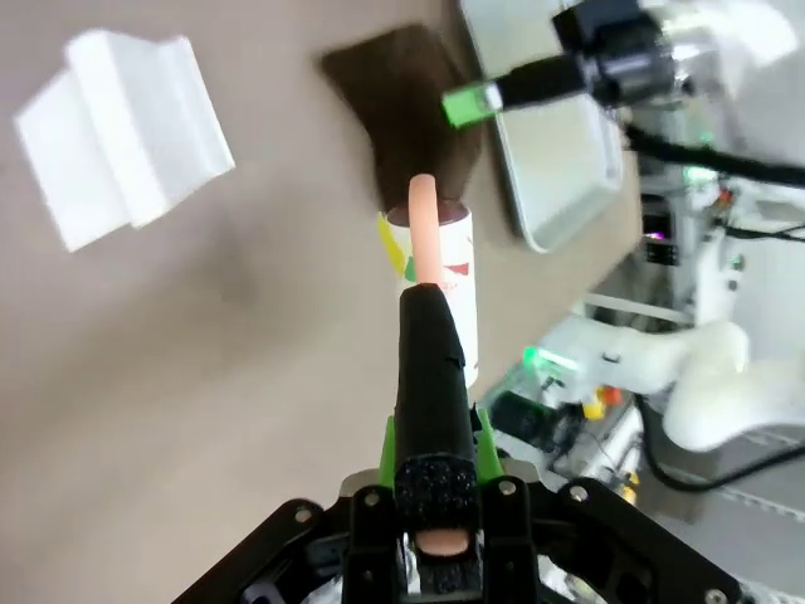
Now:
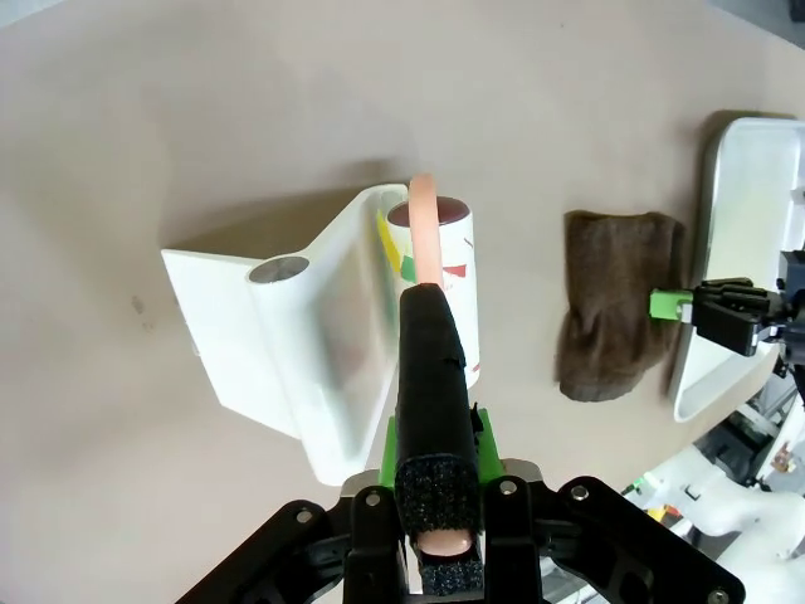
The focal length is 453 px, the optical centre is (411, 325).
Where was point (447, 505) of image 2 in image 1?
on the gripper
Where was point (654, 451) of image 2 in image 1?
[541, 303]
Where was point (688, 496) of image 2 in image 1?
[609, 362]
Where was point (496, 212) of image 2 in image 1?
[269, 54]
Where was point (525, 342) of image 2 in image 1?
[335, 167]
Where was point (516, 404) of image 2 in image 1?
[352, 234]
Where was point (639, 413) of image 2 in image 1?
[500, 253]
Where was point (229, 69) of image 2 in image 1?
out of view
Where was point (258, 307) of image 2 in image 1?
[74, 63]
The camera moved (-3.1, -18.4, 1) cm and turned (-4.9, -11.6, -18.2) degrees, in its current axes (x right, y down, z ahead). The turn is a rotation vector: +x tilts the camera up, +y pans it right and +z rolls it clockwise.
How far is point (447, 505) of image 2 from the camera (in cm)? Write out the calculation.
In image 1: it moves with the camera, so can't triangulate
Depth by eye ≈ 9.8 cm
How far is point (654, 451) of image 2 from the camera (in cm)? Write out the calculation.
In image 1: (541, 303)
Lens distortion: too large to triangulate
Depth by eye ≈ 57.3 cm
